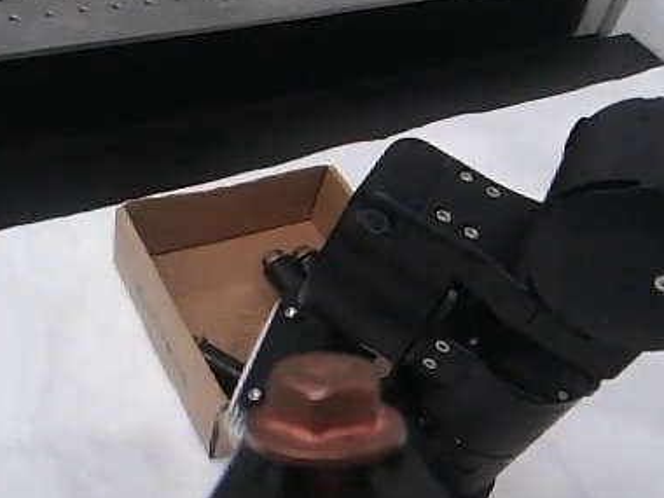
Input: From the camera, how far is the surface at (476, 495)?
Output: 34 cm.
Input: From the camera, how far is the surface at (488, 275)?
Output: 27 cm.
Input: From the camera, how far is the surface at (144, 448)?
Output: 46 cm.
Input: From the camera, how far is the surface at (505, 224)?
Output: 28 cm.
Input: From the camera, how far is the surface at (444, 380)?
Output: 29 cm.
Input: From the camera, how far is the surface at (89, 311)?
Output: 51 cm.
